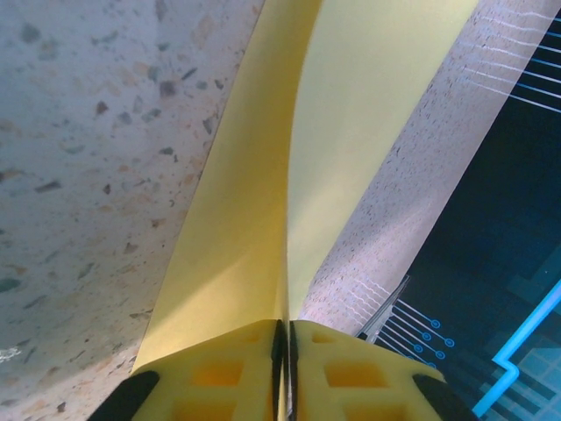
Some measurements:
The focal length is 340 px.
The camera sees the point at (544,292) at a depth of 55.6 cm.
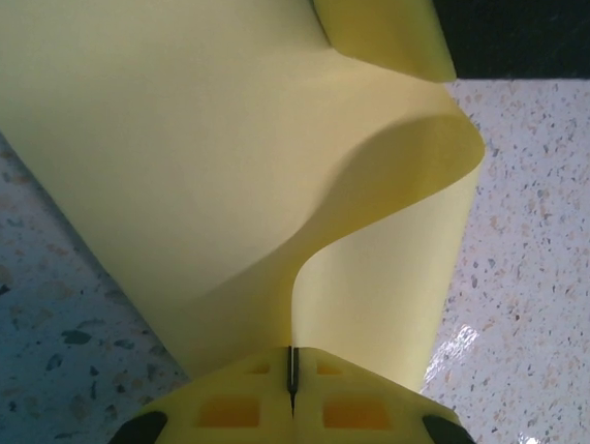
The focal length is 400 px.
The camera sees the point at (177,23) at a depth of 8.2 cm.
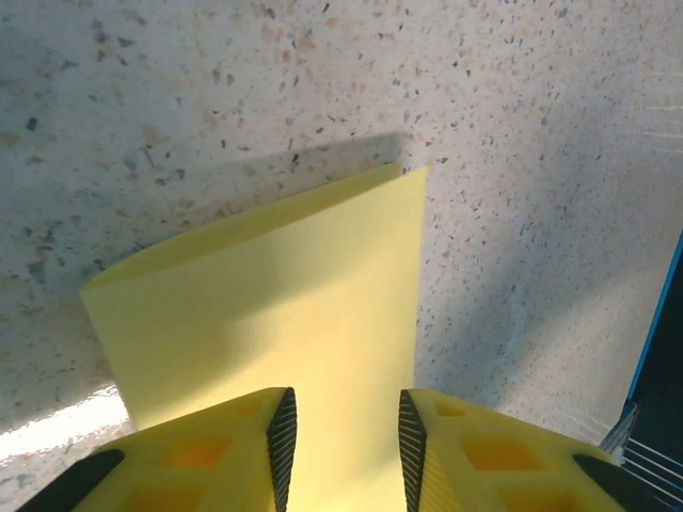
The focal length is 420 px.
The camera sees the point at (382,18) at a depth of 11.5 cm.
